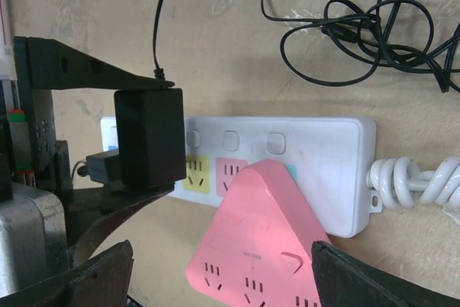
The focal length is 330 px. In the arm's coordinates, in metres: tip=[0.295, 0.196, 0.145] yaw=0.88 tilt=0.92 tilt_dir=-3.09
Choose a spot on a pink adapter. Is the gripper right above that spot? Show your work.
Pink adapter: pixel (248, 269)
Going straight down, the gripper lands at: (322, 205)
Gap right in the image ≈ -0.043 m
Gap up in the image ≈ -0.050 m
Image right, in the arm's axes = (cos(yaw), sin(yaw)) = (cos(0.88), sin(0.88)) = (0.637, 0.771)
Image up, in the arm's axes = (-sin(yaw), cos(yaw)) = (-0.771, 0.637)
Move = gap right · image right + gap up · image up = -0.043 · (0.637, 0.771) + (-0.050) · (-0.771, 0.637) = (0.011, -0.065) m
New position = tip + move = (0.295, 0.196) + (0.011, -0.065) = (0.306, 0.131) m
Distance to move = √(0.011² + (-0.065)²) = 0.066 m
Lined up (within 0.02 m)? 0.066 ≥ 0.02, so no
